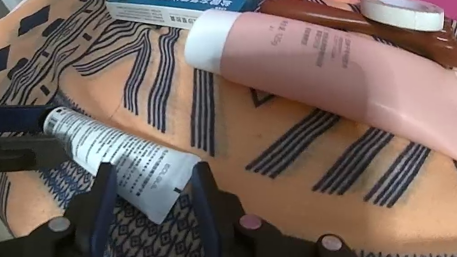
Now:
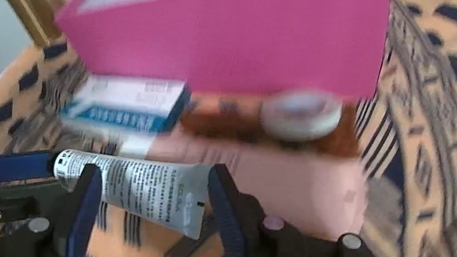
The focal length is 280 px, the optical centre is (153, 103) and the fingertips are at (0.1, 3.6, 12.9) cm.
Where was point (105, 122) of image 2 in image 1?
[169, 3]
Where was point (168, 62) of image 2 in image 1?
out of view
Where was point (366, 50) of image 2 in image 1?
out of view
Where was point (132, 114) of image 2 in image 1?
out of view
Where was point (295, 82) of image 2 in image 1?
out of view
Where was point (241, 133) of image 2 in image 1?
[333, 22]
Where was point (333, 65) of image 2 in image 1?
out of view
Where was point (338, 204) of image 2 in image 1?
[449, 114]
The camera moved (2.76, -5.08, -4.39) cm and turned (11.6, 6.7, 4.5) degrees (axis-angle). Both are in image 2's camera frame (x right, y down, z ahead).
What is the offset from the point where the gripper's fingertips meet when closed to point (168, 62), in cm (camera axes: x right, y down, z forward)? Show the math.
Match in image 1: out of view, so can't triangulate
Depth by eye ~ 25.4 cm
Right of the camera = (x - centre x) * depth / focal length = (168 - 153) * 25.4 / 280 = 1.4 cm
Down from the camera = (y - centre y) * depth / focal length = (62 - 103) * 25.4 / 280 = -3.7 cm
From the fingertips = (right, down, depth) - fingertips = (1.4, -3.7, 25.4) - (0.1, 3.6, 12.9) = (1.3, -7.3, 12.5) cm
If I closed now, would that point be between the fingertips? no
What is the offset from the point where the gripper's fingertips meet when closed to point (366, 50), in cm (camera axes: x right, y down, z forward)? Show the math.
Match in image 1: out of view, so can't triangulate
Depth by eye ~ 15.4 cm
Right of the camera ~ 15.1 cm
Down from the camera ~ -3.7 cm
From the fingertips = (right, down, depth) - fingertips = (15.1, -3.7, 15.4) - (0.1, 3.6, 12.9) = (15.0, -7.3, 2.5) cm
If I closed now, would that point be between the fingertips? no
